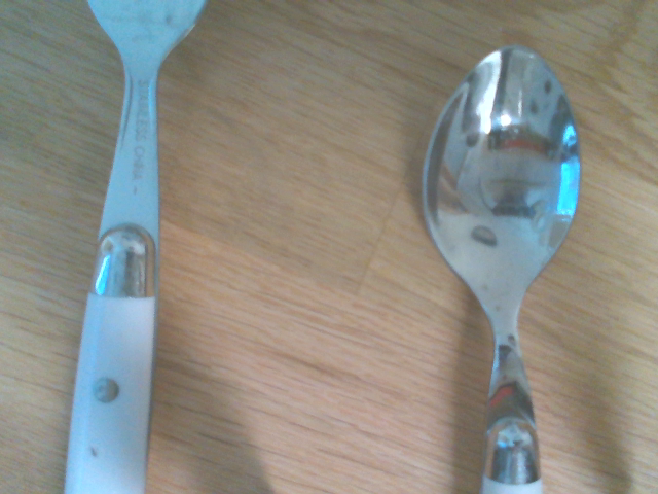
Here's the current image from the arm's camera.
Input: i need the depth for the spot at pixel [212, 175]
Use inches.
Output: 5.6 inches
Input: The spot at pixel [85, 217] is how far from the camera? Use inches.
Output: 5.5 inches
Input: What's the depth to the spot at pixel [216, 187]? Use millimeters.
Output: 141 millimeters
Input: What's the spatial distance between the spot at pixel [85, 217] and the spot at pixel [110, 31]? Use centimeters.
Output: 4.1 centimeters
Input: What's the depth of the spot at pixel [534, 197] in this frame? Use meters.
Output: 0.129 meters
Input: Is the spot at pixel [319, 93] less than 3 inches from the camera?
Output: nope
